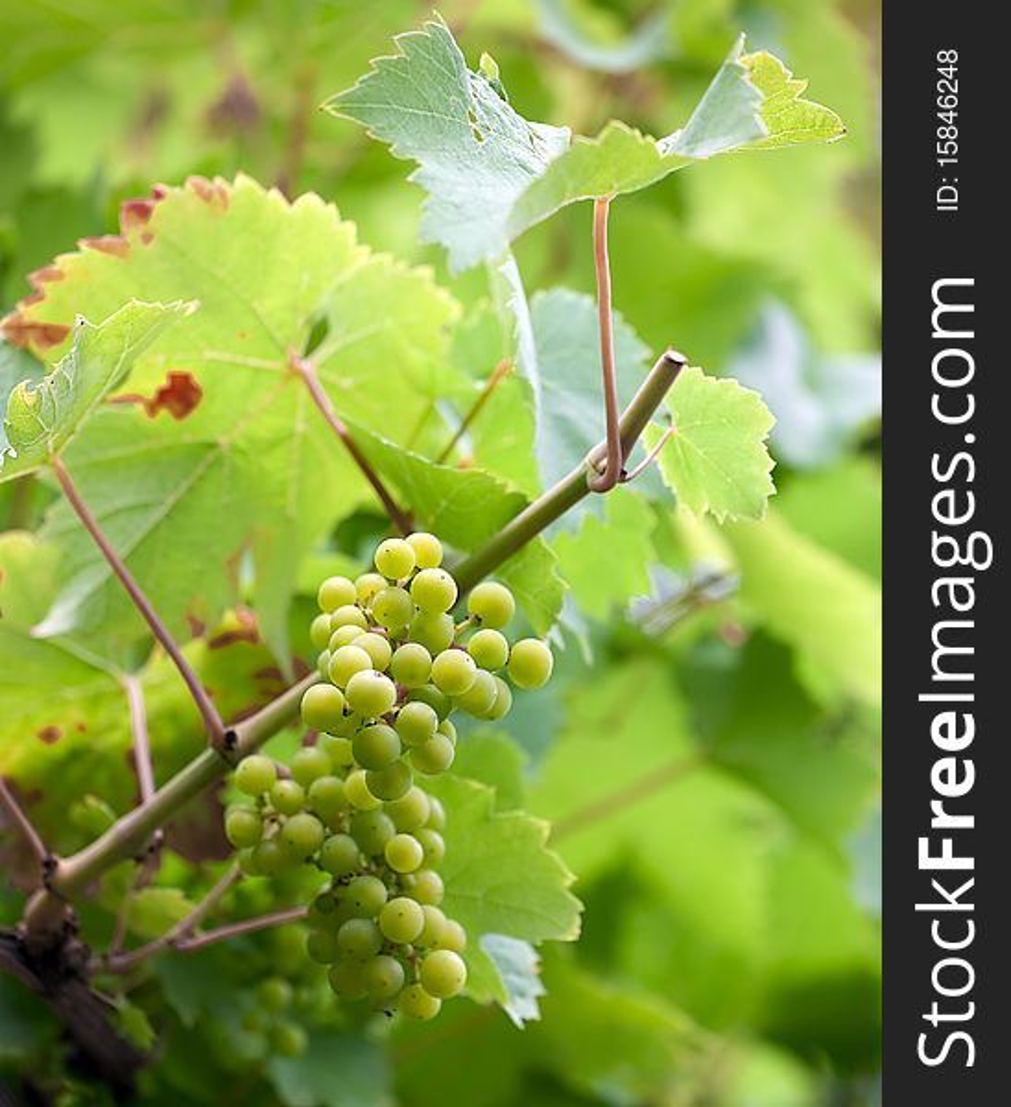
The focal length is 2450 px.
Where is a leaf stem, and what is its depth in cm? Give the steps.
Position in the image: (141, 606)
Edges: (52, 458), (222, 738)
Span in pixels = sqrt((222 - 52)**2 + (738 - 458)**2) = 328 px
True span ~ 9.2 cm
Distance = focal length * true span / span in pixels = 2450 * 9.2 / 328 = 68.7 cm
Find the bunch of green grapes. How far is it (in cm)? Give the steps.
Position in the image: (380, 770)
Edges: (347, 999), (425, 534)
Span in pixels = sqrt((425 - 347)**2 + (999 - 534)**2) = 471 px
True span ~ 13.2 cm
Distance = focal length * true span / span in pixels = 2450 * 13.2 / 471 = 68.7 cm
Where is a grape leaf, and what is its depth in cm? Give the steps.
Position in the image: (543, 159)
Edges: (325, 107), (842, 126)
Span in pixels = sqrt((842 - 325)**2 + (126 - 107)**2) = 517 px
True span ~ 14.0 cm
Distance = focal length * true span / span in pixels = 2450 * 14.0 / 517 = 66.3 cm
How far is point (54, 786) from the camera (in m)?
0.823
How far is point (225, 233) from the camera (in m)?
0.778
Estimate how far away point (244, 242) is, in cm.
78.1
